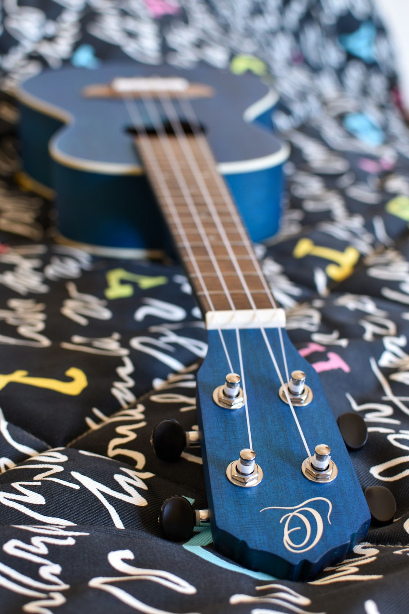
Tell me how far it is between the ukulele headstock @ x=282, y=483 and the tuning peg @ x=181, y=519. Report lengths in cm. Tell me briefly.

Best guess: 4.4 centimetres.

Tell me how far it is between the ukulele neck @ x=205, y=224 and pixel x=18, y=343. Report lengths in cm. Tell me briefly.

Best guess: 12.5 centimetres.

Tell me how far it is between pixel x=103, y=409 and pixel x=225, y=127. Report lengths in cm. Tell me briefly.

Best guess: 27.5 centimetres.

